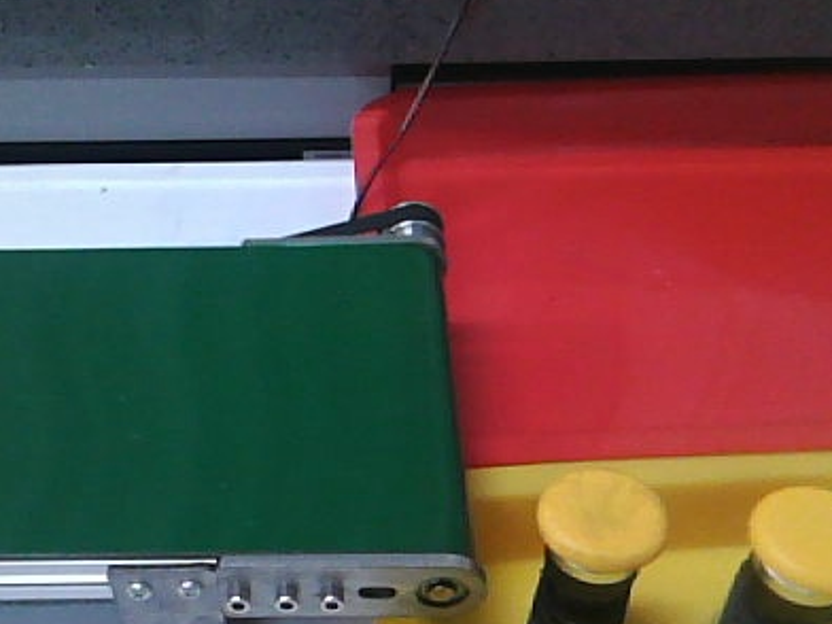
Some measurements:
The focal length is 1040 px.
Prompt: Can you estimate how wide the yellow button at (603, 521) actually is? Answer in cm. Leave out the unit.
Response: 3.7

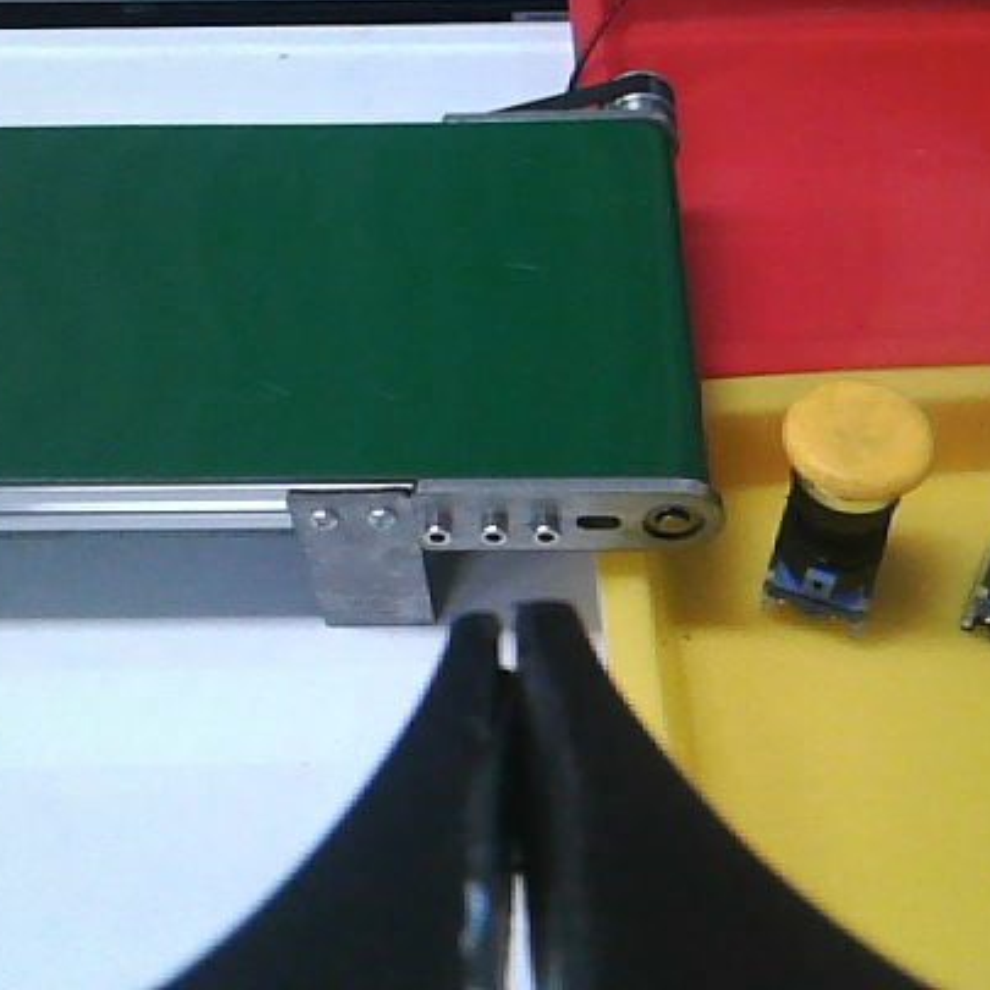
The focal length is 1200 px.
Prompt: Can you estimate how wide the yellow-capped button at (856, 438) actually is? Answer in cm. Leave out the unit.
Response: 3.7

